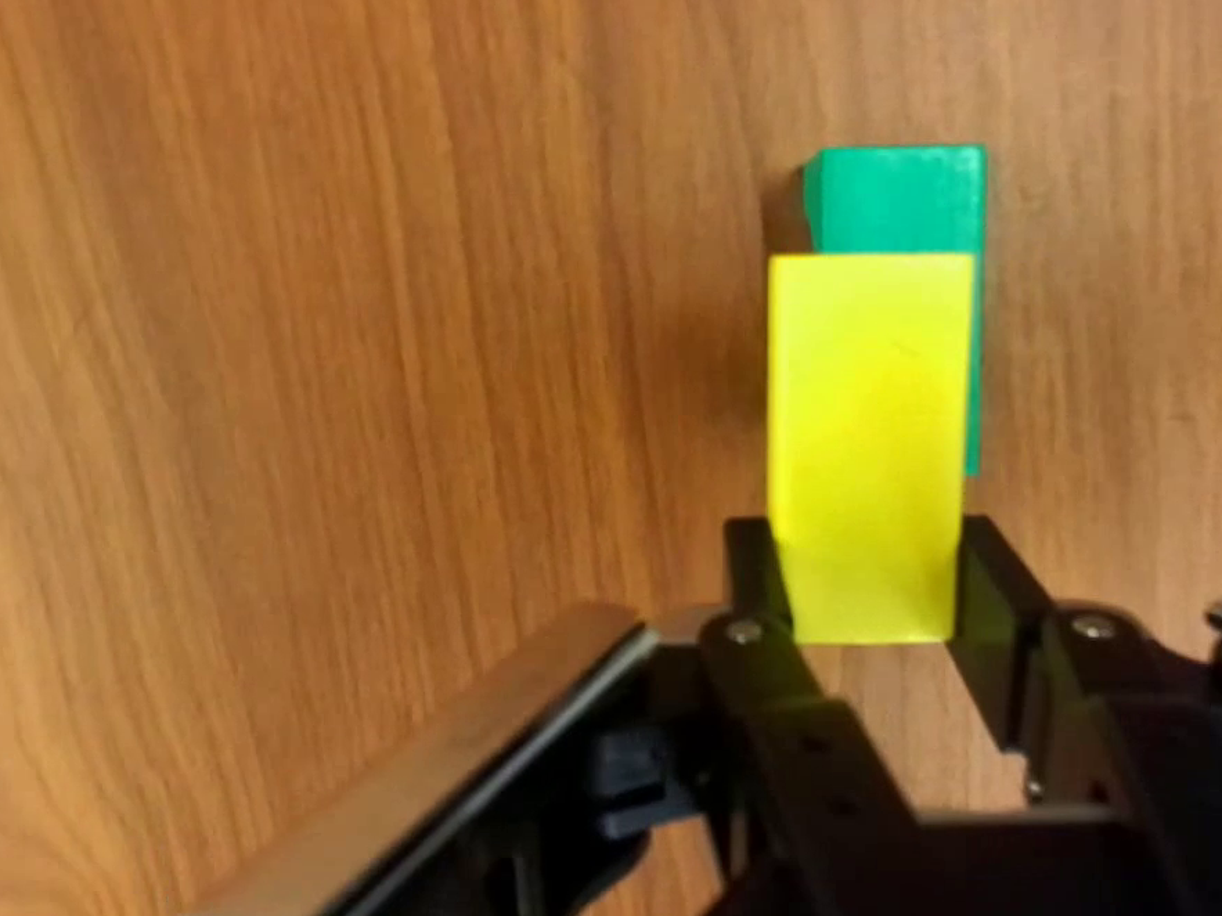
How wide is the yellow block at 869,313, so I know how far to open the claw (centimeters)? 2.9 centimeters
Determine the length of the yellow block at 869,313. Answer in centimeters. 5.9 centimeters
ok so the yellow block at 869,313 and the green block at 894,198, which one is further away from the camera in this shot the green block
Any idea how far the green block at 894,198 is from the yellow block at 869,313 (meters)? 0.039 meters
